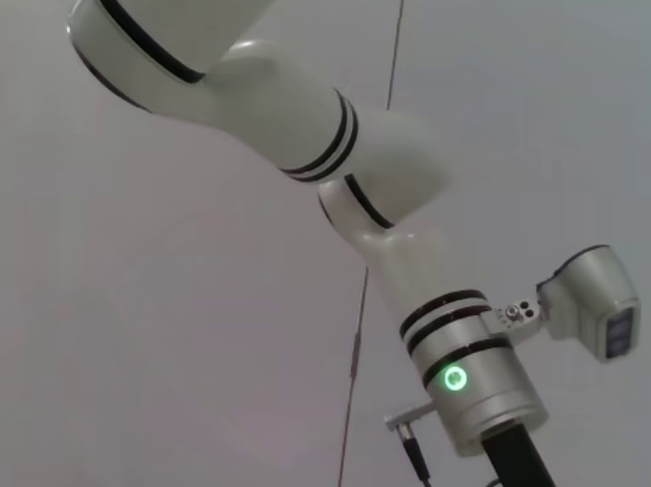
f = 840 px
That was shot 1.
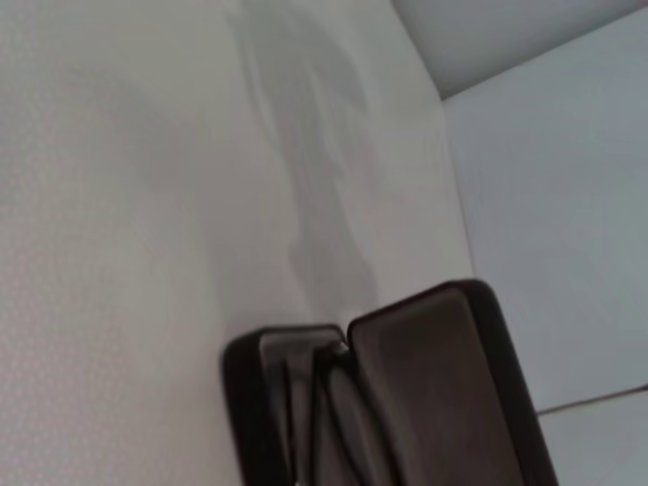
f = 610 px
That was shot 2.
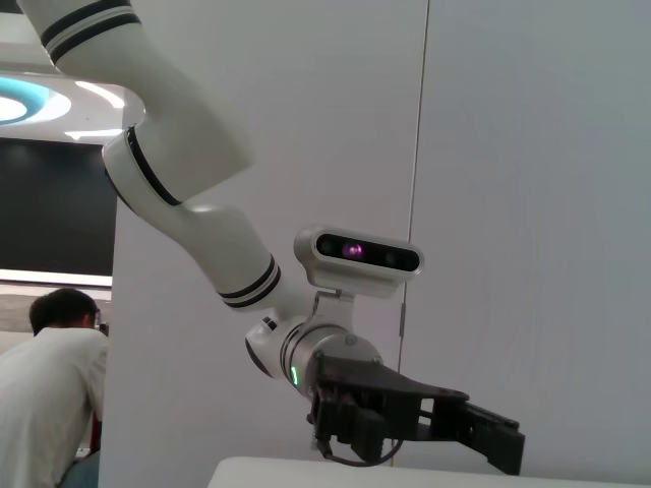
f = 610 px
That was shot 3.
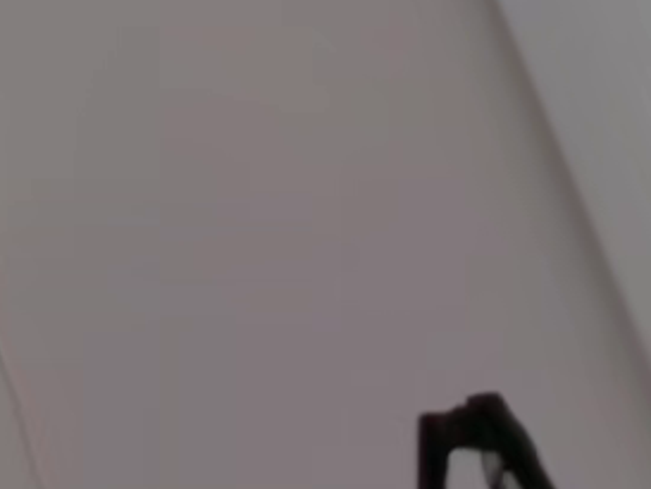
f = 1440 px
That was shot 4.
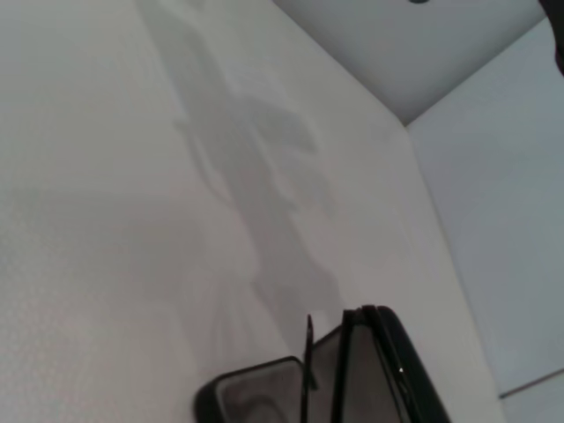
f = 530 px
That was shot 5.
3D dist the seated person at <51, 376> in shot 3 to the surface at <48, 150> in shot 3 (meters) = 4.02
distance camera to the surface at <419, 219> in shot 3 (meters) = 0.75
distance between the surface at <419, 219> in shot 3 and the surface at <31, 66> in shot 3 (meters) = 3.66
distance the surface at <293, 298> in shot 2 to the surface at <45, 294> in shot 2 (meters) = 0.11
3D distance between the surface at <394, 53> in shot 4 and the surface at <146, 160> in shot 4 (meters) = 0.16
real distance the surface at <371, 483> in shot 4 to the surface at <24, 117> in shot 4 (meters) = 0.28
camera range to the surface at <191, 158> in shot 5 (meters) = 0.30
